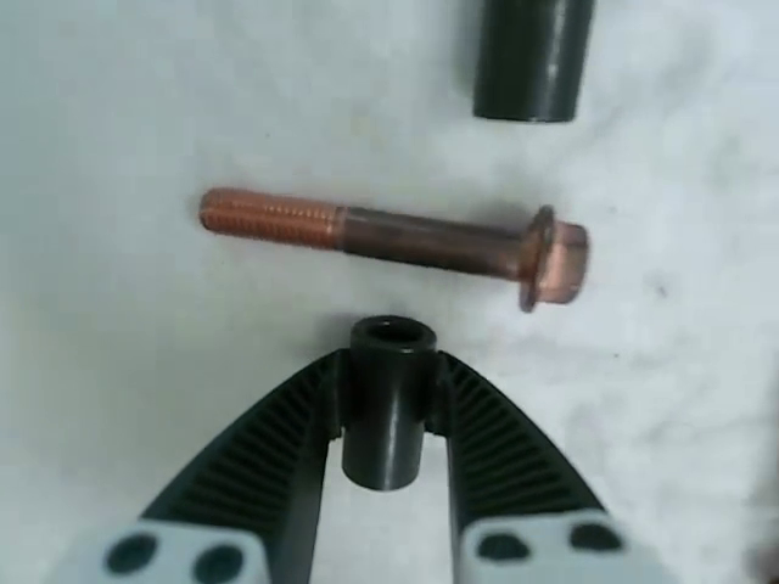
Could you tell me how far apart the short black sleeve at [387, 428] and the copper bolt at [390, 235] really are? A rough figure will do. approx. 4 cm
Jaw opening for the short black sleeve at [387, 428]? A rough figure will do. approx. 2 cm
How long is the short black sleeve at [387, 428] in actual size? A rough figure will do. approx. 4 cm
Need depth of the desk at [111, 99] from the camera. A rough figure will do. approx. 12 cm
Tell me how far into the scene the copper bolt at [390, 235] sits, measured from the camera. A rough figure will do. approx. 12 cm
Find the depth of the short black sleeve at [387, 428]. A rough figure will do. approx. 12 cm
